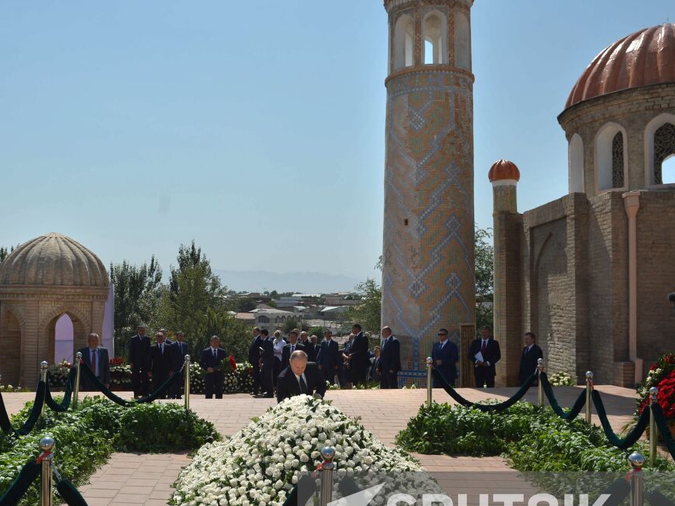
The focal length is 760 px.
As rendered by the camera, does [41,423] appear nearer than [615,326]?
Yes

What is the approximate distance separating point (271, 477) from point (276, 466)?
102 millimetres

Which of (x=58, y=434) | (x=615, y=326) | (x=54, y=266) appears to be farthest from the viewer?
(x=54, y=266)

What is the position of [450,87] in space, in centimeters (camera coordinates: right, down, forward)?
(284, -421, 1988)

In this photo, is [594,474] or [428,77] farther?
[428,77]

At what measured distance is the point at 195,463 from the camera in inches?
283

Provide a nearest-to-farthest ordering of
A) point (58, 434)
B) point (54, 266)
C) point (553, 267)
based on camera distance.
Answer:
point (58, 434) < point (553, 267) < point (54, 266)

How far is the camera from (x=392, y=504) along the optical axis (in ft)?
18.5

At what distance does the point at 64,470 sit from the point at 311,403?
232cm

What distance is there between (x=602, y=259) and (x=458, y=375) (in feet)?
14.7

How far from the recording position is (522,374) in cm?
1344

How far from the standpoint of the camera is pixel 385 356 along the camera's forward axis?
15243 millimetres

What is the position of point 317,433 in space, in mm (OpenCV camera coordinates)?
(-163, 1473, 6202)

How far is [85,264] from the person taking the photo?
22820 mm

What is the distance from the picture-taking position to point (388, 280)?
64.5 feet

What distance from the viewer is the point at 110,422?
28.9 feet

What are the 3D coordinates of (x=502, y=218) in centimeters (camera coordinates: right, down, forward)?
(411, -86, 1978)

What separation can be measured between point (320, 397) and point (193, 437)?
67.5 inches

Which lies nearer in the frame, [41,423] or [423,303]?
[41,423]

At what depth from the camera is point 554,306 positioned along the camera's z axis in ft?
57.4

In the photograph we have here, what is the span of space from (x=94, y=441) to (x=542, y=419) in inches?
203

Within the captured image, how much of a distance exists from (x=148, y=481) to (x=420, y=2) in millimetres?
16068

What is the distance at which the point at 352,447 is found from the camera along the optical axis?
6.10 m
